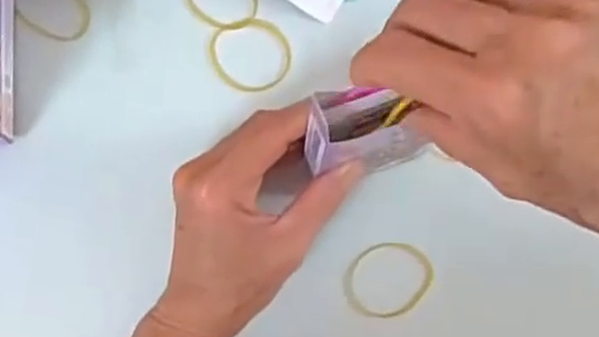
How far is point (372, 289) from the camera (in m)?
0.40
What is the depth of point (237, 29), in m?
0.40
